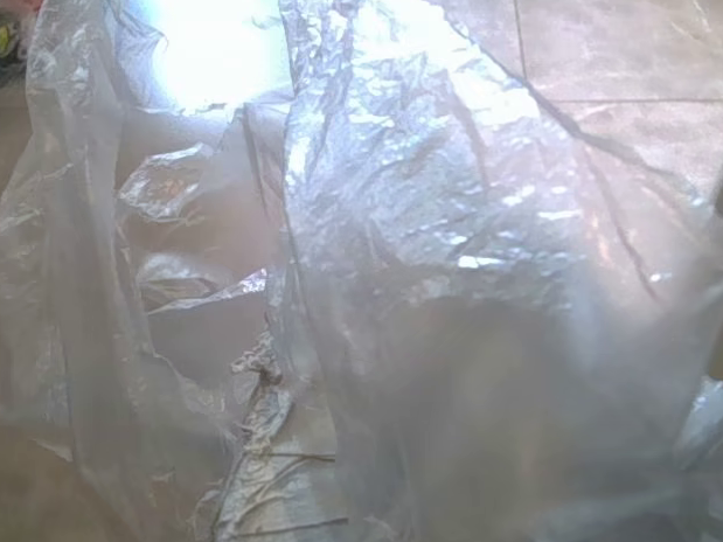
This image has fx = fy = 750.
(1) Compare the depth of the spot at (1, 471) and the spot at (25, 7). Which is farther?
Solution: The spot at (25, 7).
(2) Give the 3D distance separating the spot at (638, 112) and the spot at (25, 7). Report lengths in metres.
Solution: 1.18 m.
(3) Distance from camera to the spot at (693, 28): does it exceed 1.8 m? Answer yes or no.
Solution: No.
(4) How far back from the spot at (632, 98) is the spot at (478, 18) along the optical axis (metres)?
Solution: 0.21 m.
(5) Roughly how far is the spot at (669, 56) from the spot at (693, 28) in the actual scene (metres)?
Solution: 0.11 m.
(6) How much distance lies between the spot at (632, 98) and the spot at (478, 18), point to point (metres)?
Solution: 0.36 m.
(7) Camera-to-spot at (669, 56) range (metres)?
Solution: 1.35 m.
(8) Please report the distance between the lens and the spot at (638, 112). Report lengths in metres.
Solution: 1.24 m.
